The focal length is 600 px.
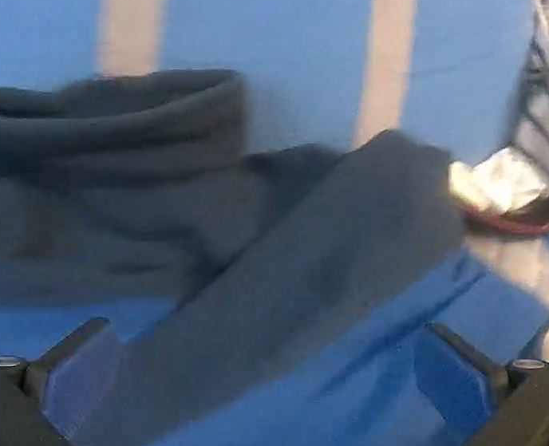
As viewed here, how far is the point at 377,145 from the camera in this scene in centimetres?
45.9

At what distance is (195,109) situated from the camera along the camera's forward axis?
0.388 metres

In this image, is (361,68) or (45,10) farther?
(361,68)

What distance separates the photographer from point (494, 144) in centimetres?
54.4

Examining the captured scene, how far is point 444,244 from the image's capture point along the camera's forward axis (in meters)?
0.400

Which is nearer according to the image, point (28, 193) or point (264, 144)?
point (28, 193)

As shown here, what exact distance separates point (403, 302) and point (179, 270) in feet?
0.508

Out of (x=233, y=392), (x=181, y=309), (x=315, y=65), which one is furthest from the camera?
(x=315, y=65)

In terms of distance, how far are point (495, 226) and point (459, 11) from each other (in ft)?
0.677

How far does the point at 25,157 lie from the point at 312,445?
0.255m

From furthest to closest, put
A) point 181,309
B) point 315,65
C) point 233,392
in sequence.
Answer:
point 315,65, point 181,309, point 233,392

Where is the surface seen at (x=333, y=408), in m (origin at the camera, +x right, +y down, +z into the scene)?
(0.035, 0.109, 0.336)

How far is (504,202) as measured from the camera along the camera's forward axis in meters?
0.535

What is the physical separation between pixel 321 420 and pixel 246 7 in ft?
0.956

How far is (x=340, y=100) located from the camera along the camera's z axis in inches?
18.49

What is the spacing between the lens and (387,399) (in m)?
0.349

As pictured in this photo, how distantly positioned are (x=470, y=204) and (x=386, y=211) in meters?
0.145

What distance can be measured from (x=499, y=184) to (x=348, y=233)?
22.4cm

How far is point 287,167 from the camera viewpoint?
44.5cm

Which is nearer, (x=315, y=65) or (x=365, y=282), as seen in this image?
(x=365, y=282)

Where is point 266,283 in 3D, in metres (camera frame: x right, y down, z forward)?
(-0.005, 0.040, 0.389)

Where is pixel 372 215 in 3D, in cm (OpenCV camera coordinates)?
(6.8, -0.5, 41.4)

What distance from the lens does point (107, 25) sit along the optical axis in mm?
397
